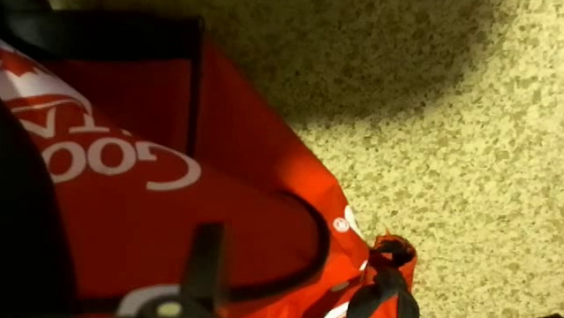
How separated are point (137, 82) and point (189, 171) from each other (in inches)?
4.37

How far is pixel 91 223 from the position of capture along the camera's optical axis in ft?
0.712

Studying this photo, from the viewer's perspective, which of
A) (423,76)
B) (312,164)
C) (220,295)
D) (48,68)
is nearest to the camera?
(220,295)

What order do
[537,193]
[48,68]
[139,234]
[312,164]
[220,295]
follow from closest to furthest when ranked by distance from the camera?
[220,295] < [139,234] < [48,68] < [312,164] < [537,193]

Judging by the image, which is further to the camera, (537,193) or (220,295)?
(537,193)

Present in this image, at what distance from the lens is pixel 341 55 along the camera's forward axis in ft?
1.294

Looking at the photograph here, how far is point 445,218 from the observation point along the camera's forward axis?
18.27 inches

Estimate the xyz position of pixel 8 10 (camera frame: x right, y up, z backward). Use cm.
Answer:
(-14.1, 7.7, -33.8)

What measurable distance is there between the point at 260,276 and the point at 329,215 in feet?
0.475

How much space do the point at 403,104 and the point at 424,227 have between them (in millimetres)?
100

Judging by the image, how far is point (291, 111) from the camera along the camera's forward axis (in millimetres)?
405

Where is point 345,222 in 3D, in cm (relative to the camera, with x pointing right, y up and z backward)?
(3.6, -3.5, -36.1)

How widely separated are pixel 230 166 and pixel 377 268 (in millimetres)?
117

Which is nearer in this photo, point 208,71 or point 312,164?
point 208,71

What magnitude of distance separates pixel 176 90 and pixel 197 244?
202 millimetres

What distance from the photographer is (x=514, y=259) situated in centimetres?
49.3

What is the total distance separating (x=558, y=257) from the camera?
50.0 centimetres

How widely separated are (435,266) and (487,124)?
0.117m

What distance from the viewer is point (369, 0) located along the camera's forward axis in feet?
1.251

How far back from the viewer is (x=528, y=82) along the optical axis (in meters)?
0.425

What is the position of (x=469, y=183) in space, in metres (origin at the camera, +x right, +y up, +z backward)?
(0.132, -0.017, -0.454)

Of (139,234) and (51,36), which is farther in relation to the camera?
(51,36)

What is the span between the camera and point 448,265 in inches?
19.09
